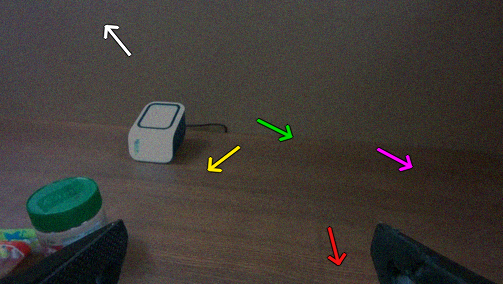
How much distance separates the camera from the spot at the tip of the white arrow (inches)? 22.2 inches
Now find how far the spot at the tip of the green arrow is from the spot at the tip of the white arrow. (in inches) 19.4 inches
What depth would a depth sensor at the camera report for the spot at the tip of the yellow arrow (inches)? 19.1 inches
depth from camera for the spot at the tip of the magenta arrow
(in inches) 20.5 inches
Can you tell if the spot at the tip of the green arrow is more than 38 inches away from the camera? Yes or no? No
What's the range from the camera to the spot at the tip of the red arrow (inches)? 12.0 inches
